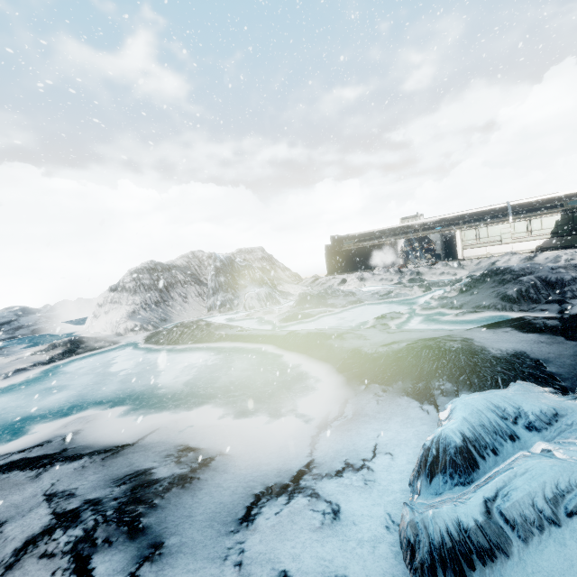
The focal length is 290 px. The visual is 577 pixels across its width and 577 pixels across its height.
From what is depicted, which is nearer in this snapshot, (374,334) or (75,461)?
(75,461)

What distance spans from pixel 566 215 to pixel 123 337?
110 ft

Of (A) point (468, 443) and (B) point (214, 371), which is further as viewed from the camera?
(B) point (214, 371)

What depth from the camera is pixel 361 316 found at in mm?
15297

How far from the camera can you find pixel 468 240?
26500mm

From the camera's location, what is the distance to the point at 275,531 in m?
3.06

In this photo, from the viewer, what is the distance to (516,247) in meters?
24.6

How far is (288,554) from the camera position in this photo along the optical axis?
278 centimetres

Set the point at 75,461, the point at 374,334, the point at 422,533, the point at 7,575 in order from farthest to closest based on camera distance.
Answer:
the point at 374,334
the point at 75,461
the point at 7,575
the point at 422,533

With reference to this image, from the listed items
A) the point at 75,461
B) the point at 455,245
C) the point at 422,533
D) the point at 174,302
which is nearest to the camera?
the point at 422,533

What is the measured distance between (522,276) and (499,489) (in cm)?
1265

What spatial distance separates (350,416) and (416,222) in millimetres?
30713

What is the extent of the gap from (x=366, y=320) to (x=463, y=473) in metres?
10.9

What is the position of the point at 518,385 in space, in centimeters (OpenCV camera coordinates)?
(329, 139, 412)

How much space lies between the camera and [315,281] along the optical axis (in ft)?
102

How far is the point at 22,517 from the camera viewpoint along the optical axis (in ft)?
12.2

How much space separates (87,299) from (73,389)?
52.7 metres

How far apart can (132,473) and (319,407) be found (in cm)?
353

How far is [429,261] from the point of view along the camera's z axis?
2917 cm

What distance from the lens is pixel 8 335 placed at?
2723 centimetres

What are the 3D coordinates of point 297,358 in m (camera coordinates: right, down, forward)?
(0.31, 2.27, 9.39)

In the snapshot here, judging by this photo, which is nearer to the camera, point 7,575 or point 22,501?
point 7,575

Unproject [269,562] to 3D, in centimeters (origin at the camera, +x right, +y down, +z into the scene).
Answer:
(-18, 258, 272)
